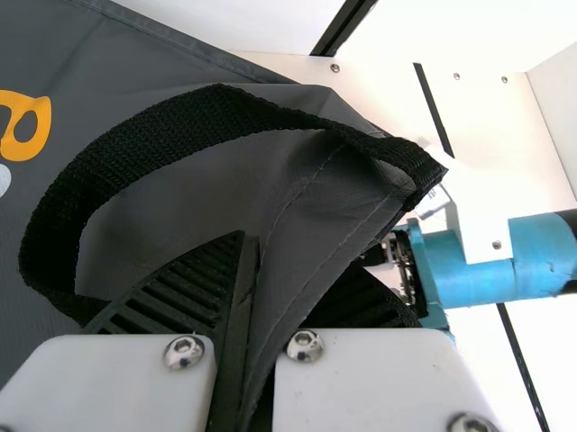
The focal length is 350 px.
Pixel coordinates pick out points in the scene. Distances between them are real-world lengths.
Q: how far apart the spot at <17, 116> and the spot at <263, 15>
A: 26.0 centimeters.
Q: Please tell me the depth of the spot at <526, 50> as seen from the camera.
A: 62.3 centimeters.
Q: distance between the spot at <526, 50> and the spot at <213, 303>?
A: 76.0 centimeters.
Q: So which is further, the spot at <263, 15> or the spot at <213, 303>?
A: The spot at <263, 15>.
Q: Judging from the image, how far is the spot at <338, 36> from the spot at <352, 77>?
A: 6.3 centimeters.
Q: Estimate the camera's range to the spot at <338, 36>.
A: 45.7 centimeters.
